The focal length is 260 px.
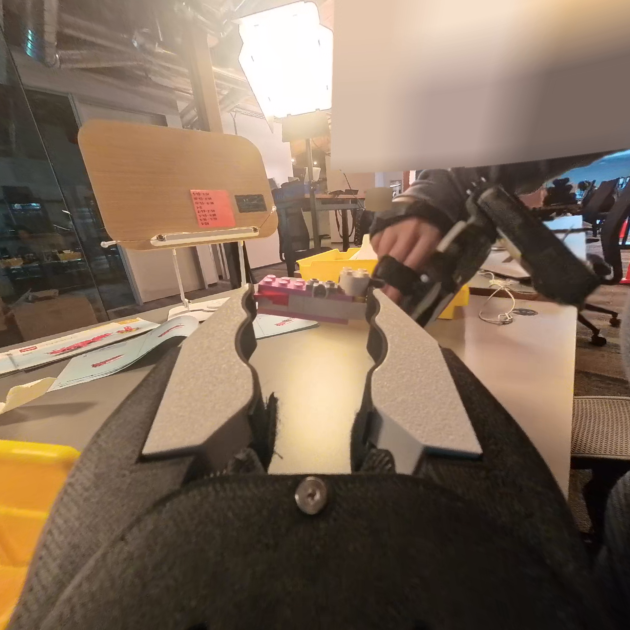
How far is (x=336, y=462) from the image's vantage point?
0.634ft

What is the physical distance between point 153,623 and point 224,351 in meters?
0.061

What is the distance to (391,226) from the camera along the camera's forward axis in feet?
0.809

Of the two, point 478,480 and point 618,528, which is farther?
point 618,528

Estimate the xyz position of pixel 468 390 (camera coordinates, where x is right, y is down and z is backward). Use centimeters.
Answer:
(4.4, 2.2, -7.7)

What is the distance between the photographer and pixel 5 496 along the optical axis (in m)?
0.092

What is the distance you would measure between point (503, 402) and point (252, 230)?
0.537m

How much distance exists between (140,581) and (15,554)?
11.2cm

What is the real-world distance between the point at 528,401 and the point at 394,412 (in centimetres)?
24.5

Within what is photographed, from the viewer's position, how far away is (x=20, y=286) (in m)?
3.078

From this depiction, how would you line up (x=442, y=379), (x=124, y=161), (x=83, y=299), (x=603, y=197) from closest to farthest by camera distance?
(x=442, y=379), (x=124, y=161), (x=83, y=299), (x=603, y=197)

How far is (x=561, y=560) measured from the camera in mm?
46

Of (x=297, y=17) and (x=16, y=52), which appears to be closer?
(x=297, y=17)

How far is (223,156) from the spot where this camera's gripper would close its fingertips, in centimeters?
58.1

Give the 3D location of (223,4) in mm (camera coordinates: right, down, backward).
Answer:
(-824, -2809, -2393)

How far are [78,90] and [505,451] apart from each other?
179.32 inches

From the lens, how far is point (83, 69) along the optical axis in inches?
113.00

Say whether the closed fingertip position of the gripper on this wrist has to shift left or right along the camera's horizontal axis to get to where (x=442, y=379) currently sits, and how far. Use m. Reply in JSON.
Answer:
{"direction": "right", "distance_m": 0.038}

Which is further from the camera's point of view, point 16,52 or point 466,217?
point 16,52

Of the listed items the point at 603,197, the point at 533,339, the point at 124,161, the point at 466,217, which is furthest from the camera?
the point at 603,197

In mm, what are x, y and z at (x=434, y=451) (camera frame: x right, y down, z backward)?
(28, 32, -62)

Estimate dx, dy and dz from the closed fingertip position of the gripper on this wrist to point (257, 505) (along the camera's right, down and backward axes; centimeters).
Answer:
(-1.1, 5.0, 10.4)

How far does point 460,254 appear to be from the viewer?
0.716ft

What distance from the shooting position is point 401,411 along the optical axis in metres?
0.070

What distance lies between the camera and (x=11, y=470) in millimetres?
88

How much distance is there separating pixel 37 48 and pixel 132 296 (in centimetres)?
247.7

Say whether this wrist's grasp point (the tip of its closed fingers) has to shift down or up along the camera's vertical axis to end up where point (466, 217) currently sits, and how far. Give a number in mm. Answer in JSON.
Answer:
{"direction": "up", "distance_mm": 72}
